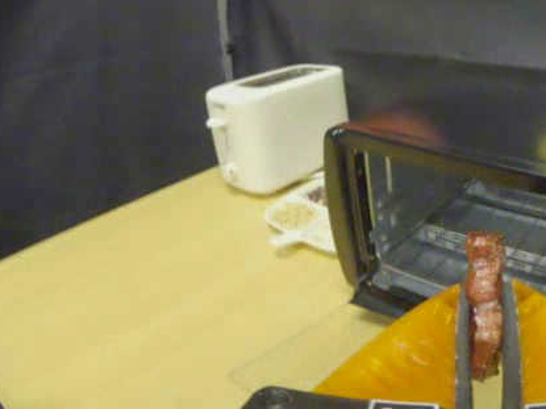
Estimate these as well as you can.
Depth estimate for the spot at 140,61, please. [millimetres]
793 millimetres
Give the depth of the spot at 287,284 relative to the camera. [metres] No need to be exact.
0.46 metres
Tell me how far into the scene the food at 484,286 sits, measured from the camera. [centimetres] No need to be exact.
12 centimetres
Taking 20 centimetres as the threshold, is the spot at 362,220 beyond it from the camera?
yes
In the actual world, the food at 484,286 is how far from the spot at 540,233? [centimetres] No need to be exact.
30 centimetres
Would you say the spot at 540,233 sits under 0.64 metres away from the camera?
yes
